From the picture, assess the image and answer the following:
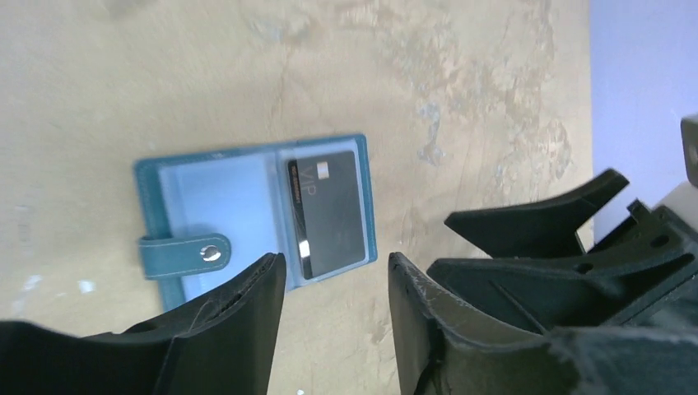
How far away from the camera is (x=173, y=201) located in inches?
7.57

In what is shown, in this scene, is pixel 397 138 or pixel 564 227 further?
pixel 397 138

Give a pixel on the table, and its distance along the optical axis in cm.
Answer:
(123,82), 18.5 cm

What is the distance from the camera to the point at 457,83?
1.111 feet

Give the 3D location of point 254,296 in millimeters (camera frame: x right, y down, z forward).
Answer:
(-27, 26, 96)

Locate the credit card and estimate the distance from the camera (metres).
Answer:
(328,212), 0.254 metres

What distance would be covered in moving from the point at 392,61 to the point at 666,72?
16.59 inches

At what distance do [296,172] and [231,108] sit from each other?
2.23 inches

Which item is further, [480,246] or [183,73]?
[480,246]

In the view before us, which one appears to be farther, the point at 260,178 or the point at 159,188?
the point at 260,178

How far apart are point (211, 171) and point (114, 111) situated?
5.7cm

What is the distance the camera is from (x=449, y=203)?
34.9 cm

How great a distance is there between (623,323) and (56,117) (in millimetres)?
288

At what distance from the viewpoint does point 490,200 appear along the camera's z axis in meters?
0.390

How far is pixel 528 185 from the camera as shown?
434 mm

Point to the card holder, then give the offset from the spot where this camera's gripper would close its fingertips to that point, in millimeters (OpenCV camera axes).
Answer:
(247, 206), offset (-58, -22, 71)

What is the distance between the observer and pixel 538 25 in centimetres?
41.6

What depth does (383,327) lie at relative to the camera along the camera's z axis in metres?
0.312

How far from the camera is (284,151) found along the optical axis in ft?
0.766

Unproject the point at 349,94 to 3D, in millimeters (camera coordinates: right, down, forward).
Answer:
(-4, -81, 268)
